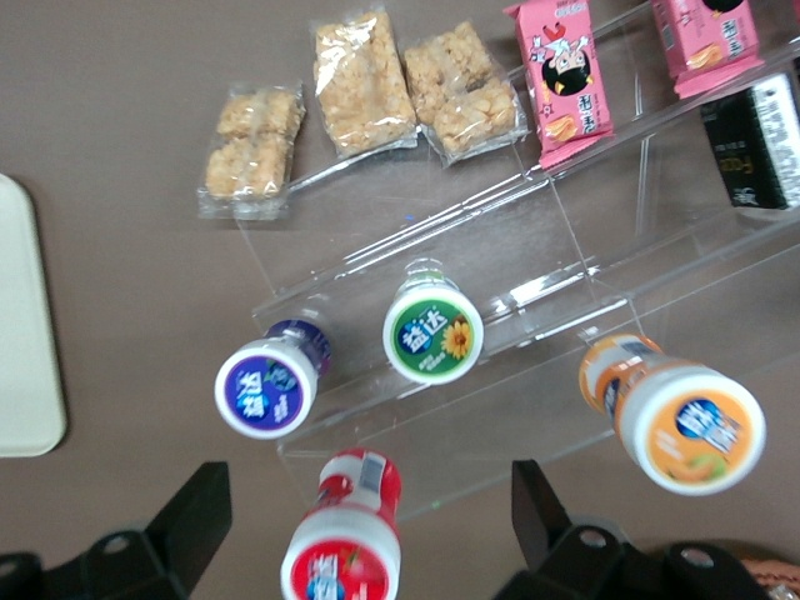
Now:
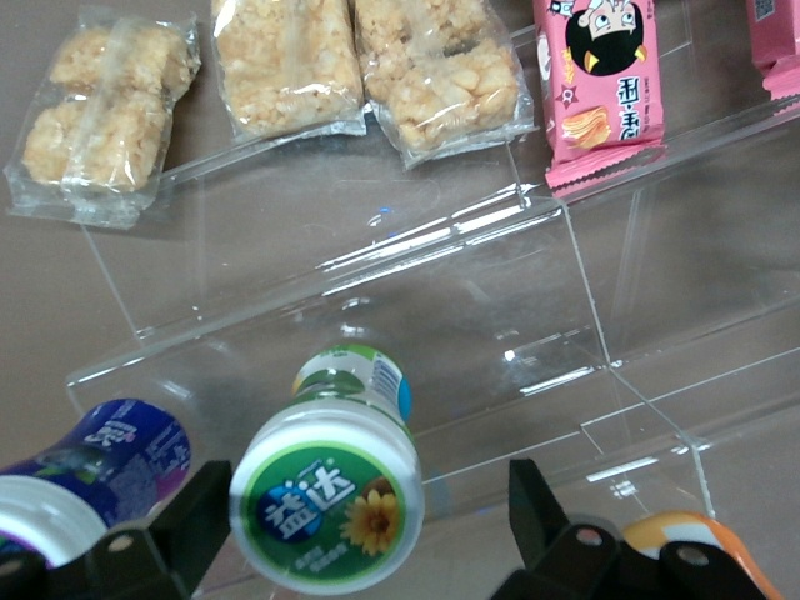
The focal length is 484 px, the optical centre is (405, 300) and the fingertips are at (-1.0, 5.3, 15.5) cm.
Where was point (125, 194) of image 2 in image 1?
[273, 198]
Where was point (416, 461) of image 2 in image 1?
[476, 310]
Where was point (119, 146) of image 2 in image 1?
[266, 168]
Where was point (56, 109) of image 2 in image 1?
[222, 149]
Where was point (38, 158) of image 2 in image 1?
[215, 181]
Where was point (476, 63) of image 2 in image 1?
[488, 94]
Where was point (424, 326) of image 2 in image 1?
[470, 260]
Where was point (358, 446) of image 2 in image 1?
[448, 298]
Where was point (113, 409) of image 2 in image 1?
[287, 323]
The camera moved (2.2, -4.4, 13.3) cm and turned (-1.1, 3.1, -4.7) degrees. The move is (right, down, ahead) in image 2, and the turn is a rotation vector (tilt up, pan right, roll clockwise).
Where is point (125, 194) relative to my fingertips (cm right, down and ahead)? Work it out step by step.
Same point in image 1: (273, 198)
Lens distortion: small
Without the rotation = (273, 198) rotated by (1.1, -3.1, 4.7) degrees = (253, 175)
Parallax in x = 253 − 125 = 128 px
Pixels from centre = 253 − 405 = -152 px
Depth = (focal length × move right − pixels from centre × move ahead) / parallax = (484 × 2.2 − (-152) × 13.3) / 128 = (1064.8 − (-2021.6)) / 128 = 3086.4 / 128 = 24.1 cm
Right of the camera ≈ -14.1 cm
Down from the camera ≈ -5.4 cm
Offset = (right, down, depth) − fingertips = (-14.1, -5.4, 24.1) − (-1.0, 5.3, 15.5) = (-13.1, -10.7, 8.6) cm
If I closed now, would that point be between the fingertips? no
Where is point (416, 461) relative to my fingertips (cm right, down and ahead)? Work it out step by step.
Same point in image 1: (476, 310)
Lens distortion: small
Without the rotation = (476, 310) rotated by (1.1, -3.1, 4.7) degrees = (449, 305)
Parallax in y = 305 − 461 = -156 px
Pixels from centre = 305 − 300 = 5 px
Depth = (focal length × move down − pixels from centre × move ahead) / parallax = (484 × (-4.4) − 5 × 13.3) / (-156) = (-2129.6 − 66.5) / (-156) = -2196.1 / (-156) = 14.1 cm
Right of the camera = (x − centre x) × depth / focal length = (416 − 405) × 14.1 / 484 = 0.3 cm
Down from the camera = (y − centre y) × depth / focal length = (461 − 300) × 14.1 / 484 = 4.7 cm
Offset = (right, down, depth) − fingertips = (0.3, 4.7, 14.1) − (-1.0, 5.3, 15.5) = (1.3, -0.6, -1.4) cm
If I closed now, would that point be between the fingertips? yes
